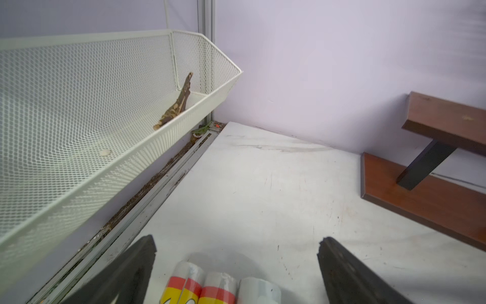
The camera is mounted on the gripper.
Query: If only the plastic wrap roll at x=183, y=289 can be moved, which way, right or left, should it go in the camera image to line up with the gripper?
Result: right
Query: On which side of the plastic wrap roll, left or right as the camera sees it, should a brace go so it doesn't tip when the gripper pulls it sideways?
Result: right
